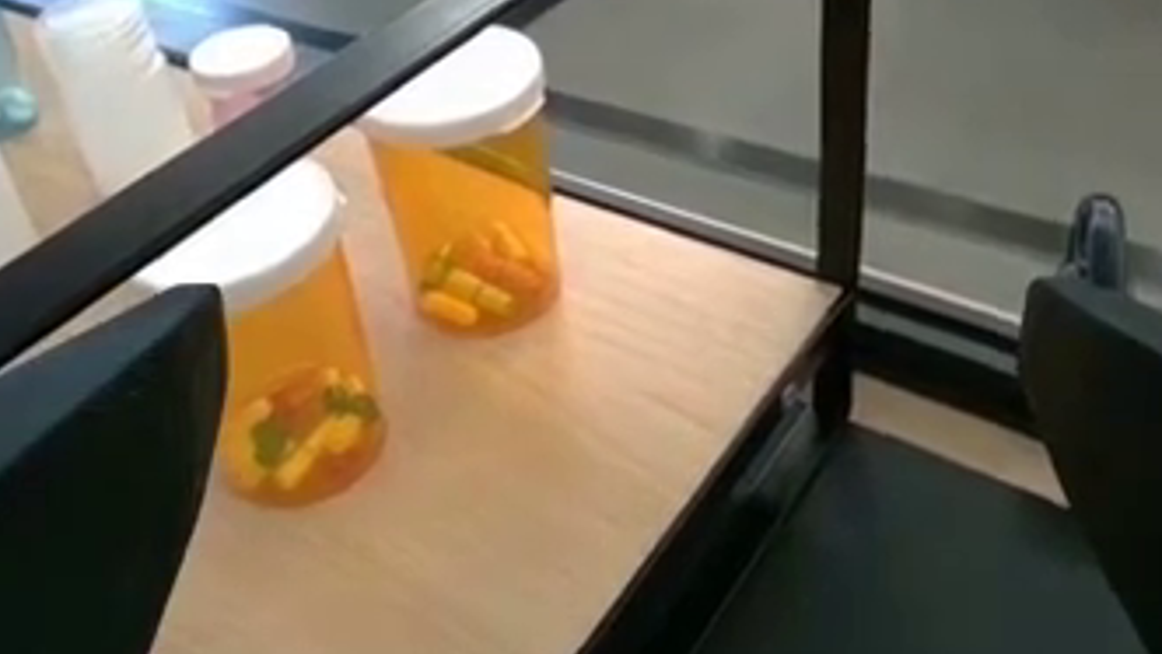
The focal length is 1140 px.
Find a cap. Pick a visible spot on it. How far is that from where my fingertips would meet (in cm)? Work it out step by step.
Where the fingertips would meet: pixel (651, 354), depth ≈ 10.9 cm
Cap: pixel (474, 92), depth ≈ 26.0 cm
Ahead = object depth - fingertip depth = 26.0 - 10.9 = 15.1 cm
Right of the fingertips ≈ -2.6 cm
Down from the fingertips ≈ -3.4 cm
Straight-line distance = √(ahead² + right² + down²) = √(15.1² + (-2.6)² + (-3.4)²) = 15.7 cm
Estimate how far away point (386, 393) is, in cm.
27.7
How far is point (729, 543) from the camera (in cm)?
27.2
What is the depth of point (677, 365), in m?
0.273
